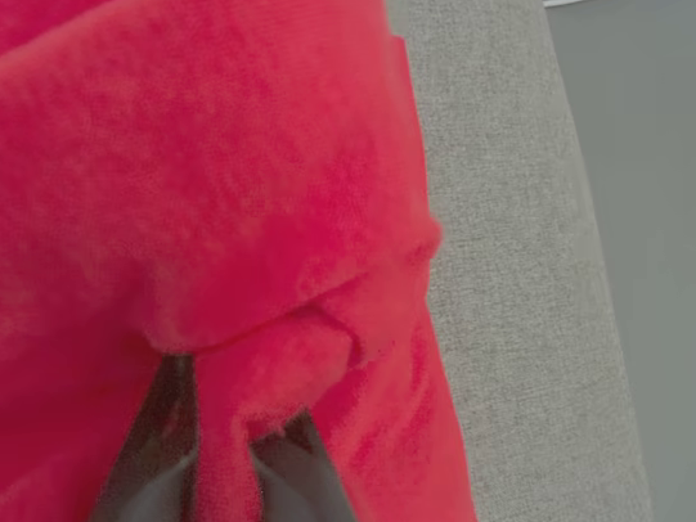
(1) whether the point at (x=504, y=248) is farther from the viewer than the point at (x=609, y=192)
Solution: No
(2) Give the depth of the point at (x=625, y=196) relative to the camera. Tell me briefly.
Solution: Roughly 76.5cm.
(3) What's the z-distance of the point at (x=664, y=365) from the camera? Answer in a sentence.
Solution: The camera is 71.0cm from the point at (x=664, y=365).
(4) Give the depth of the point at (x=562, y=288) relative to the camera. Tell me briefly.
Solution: About 28.0cm.
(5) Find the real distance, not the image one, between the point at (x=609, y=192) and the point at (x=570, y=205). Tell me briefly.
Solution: Close to 50.6cm.
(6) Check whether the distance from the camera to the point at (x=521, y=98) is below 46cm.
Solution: Yes
